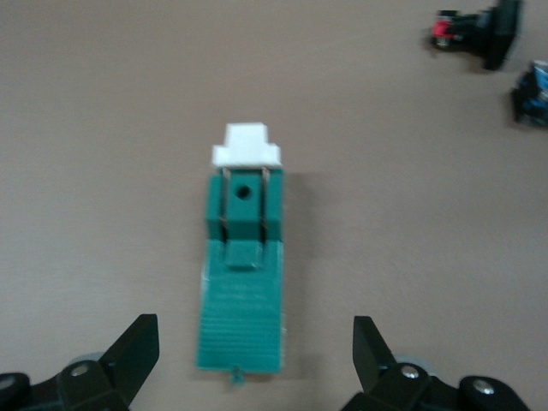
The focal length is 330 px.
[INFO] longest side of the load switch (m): 0.142
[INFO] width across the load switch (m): 0.044
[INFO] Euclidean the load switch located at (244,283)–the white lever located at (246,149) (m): 0.076
